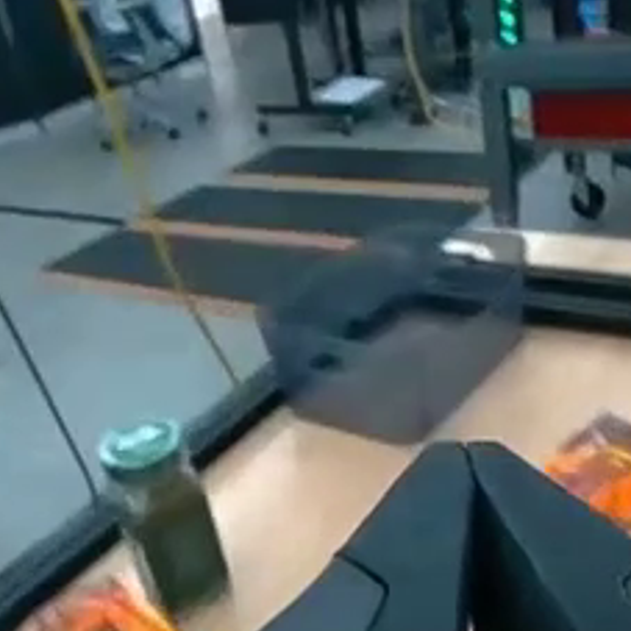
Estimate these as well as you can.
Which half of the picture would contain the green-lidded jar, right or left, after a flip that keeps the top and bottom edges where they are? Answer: Right
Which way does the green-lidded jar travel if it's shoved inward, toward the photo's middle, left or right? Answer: Right
